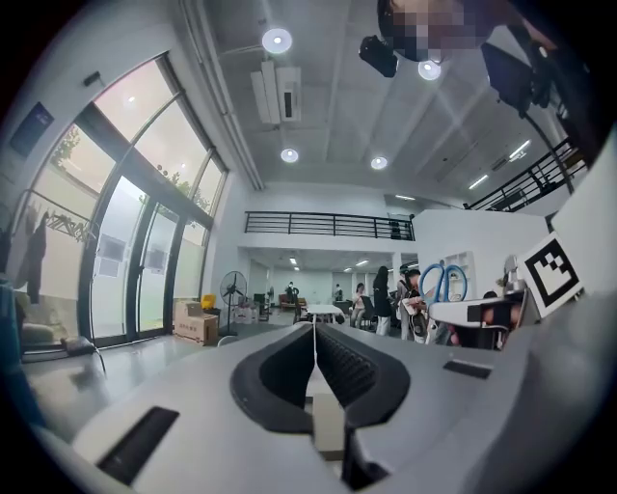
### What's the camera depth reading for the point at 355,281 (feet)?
22.7 feet

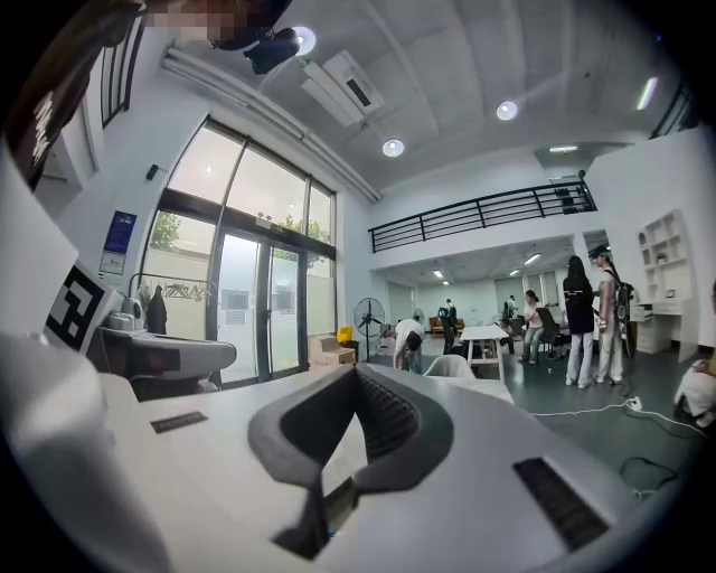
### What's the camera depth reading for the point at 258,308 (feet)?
7.8 feet

